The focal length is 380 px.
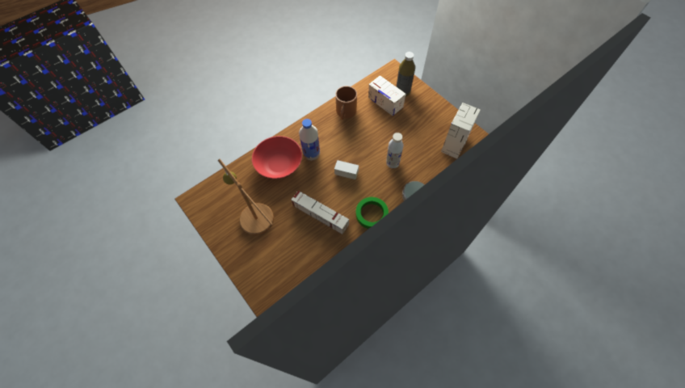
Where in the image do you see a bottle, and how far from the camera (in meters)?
[406, 73], 1.395 meters

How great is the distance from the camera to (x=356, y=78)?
2.778m

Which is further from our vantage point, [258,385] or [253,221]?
[258,385]

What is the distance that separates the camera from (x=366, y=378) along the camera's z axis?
1.861 m

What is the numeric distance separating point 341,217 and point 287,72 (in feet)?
6.260

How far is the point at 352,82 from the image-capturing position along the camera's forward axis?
9.056 ft

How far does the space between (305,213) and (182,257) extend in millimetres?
1218

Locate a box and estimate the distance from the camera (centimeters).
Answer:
(320, 212), 122.6 centimeters

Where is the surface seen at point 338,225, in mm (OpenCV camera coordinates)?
(-11, 98, 1204)

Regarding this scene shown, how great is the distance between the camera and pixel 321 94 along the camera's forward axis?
270.8 centimetres

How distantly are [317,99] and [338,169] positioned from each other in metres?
1.510

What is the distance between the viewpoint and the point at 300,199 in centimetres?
124.8

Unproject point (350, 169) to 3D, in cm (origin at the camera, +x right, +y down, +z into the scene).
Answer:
(2.6, -8.4, 130.6)

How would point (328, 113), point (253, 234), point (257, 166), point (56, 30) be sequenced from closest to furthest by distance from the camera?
point (253, 234)
point (257, 166)
point (328, 113)
point (56, 30)

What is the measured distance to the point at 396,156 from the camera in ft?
4.209

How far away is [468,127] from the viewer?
122.8 centimetres

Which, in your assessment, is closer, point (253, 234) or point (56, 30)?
point (253, 234)

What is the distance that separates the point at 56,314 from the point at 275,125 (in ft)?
5.312

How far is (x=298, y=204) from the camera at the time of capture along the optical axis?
1.248 m

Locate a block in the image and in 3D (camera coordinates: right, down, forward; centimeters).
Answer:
(346, 170), at (1.5, -8.1, 130.5)
